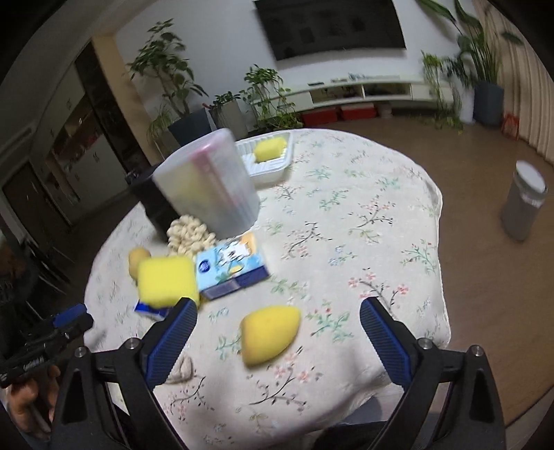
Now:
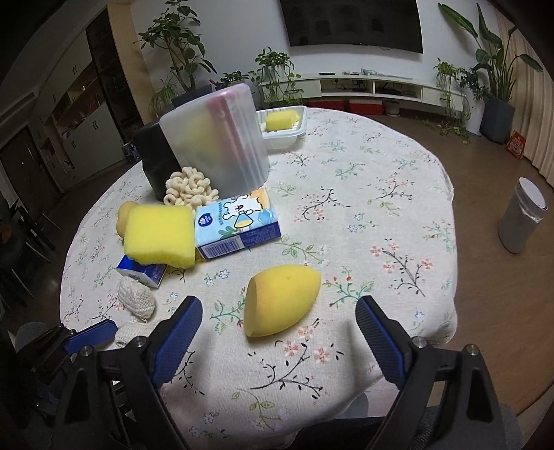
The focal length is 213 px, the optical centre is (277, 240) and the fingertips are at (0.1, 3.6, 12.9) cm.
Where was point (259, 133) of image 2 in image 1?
[245, 174]
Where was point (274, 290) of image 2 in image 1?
[258, 329]
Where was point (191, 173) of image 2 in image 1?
[188, 222]
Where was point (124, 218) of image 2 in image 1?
[134, 267]
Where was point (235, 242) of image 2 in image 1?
[231, 284]
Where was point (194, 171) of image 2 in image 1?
[191, 220]
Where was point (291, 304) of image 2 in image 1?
[273, 339]
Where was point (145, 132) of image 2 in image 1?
[141, 185]
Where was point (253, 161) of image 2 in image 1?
[242, 205]
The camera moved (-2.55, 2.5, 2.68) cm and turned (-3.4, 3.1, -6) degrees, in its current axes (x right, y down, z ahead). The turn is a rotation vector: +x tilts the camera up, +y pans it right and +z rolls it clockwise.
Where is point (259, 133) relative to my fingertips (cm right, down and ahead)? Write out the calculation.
Same point in image 1: (245, 174)
Lens distortion: too large to triangulate
Estimated depth ≈ 24.0 cm
Right of the camera ≈ -2.2 cm
Down from the camera ≈ -13.3 cm
From the fingertips = (right, down, depth) − fingertips = (-2.2, -13.3, 24.0) − (0.1, 3.6, 12.9) = (-2.3, -16.9, 11.1) cm
Between the fingers? no
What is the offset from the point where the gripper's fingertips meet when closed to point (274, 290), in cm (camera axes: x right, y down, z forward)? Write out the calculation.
Same point in image 1: (258, 329)
Lens distortion: small
Corrected for the turn = (258, 329) rotated by (3.4, -3.1, 6) degrees = (238, 312)
Parallax in x = 238 − 274 = -36 px
Pixels from centre = 238 − 277 = -39 px
Depth = (focal length × move right − pixels from centre × move ahead) / parallax = (213 × (-2.55) − (-39) × 2.68) / (-36) = (-543.15 − (-104.52)) / (-36) = -438.63 / (-36) = 12.2 cm
Right of the camera = (x − centre x) × depth / focal length = (274 − 277) × 12.2 / 213 = -0.2 cm
Down from the camera = (y − centre y) × depth / focal length = (290 − 240) × 12.2 / 213 = 2.9 cm
From the fingertips = (right, down, depth) − fingertips = (-0.2, 2.9, 12.2) − (0.1, 3.6, 12.9) = (-0.3, -0.7, -0.7) cm
Between the fingers? yes
